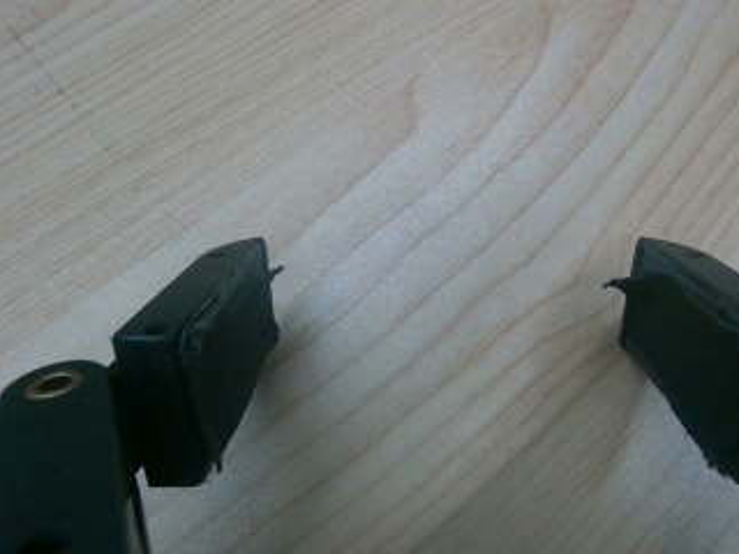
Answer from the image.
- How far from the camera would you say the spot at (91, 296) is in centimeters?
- ~11.3 cm
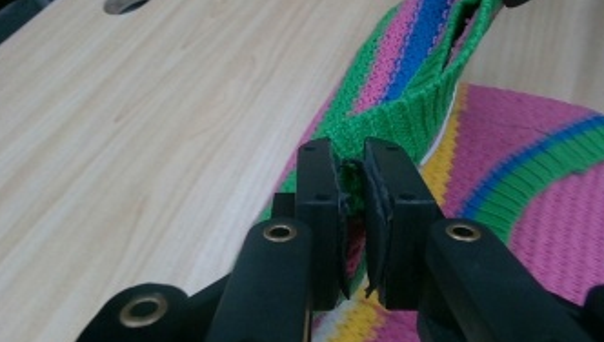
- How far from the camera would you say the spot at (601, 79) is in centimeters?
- ~21.0 cm
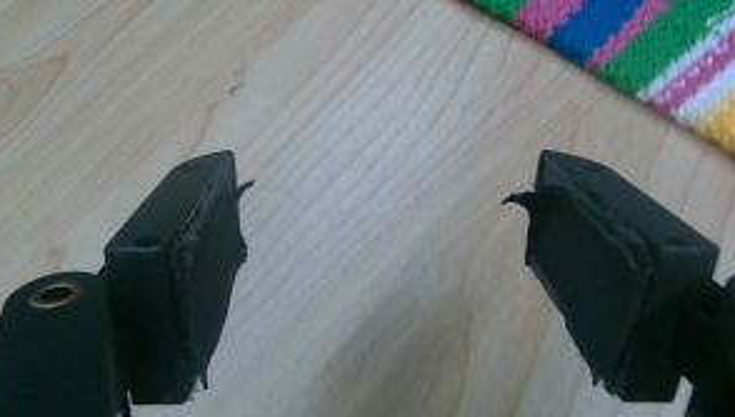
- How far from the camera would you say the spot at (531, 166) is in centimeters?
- ~15.8 cm
